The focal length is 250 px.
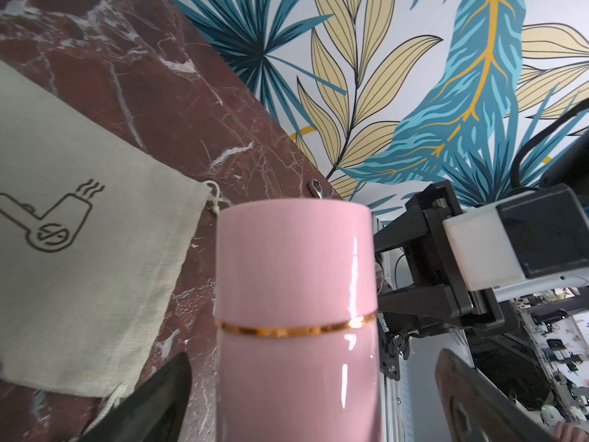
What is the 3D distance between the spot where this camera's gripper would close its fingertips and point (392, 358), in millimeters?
451

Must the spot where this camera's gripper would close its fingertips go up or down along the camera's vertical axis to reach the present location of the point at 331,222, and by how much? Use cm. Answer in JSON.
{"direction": "up", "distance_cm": 5.0}

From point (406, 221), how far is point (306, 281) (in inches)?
5.24

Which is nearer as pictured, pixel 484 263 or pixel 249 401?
pixel 249 401

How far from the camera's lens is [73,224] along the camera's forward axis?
0.227 meters

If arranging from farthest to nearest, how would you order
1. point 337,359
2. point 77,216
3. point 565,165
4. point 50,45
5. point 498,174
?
point 498,174, point 50,45, point 77,216, point 565,165, point 337,359

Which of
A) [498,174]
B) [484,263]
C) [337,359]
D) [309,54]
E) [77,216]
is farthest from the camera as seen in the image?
[498,174]

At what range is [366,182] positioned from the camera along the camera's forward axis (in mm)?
677

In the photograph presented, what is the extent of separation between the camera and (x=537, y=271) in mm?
89

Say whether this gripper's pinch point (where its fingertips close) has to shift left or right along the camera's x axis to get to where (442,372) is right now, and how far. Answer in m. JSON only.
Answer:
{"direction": "right", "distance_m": 0.047}

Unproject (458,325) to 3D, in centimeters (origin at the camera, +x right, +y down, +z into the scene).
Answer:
(12.1, 7.2, 17.2)

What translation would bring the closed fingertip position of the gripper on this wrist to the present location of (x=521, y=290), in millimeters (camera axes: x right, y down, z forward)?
(133, -10, 47)

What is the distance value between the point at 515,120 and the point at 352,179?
0.381 m

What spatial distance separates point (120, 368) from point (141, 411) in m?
0.162

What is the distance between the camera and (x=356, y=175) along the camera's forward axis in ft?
2.202

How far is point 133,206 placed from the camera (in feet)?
0.870

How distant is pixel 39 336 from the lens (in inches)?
7.31

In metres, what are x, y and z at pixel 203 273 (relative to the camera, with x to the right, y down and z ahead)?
(-0.102, 0.056, 0.289)

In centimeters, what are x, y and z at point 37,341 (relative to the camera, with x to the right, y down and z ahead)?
(-17.4, 7.7, 18.4)

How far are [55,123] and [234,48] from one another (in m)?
0.423

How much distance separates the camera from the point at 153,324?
8.75 inches

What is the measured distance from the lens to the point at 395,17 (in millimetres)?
451

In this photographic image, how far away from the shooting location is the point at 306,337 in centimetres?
7.2

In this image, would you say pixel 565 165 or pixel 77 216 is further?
pixel 77 216

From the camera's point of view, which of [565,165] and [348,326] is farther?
[565,165]

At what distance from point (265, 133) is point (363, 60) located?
25.1cm

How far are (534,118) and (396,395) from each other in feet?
1.977
